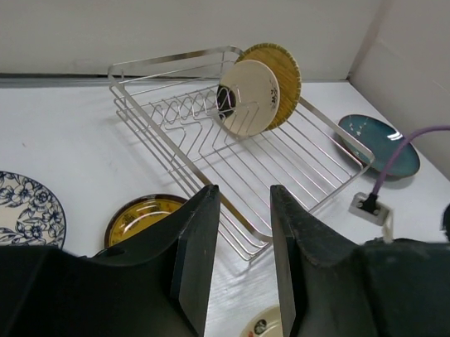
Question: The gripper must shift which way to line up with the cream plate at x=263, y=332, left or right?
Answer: right

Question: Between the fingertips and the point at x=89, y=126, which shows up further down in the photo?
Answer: the fingertips

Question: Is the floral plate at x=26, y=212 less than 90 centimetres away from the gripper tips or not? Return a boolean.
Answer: true

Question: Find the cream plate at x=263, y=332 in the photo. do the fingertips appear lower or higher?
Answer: higher

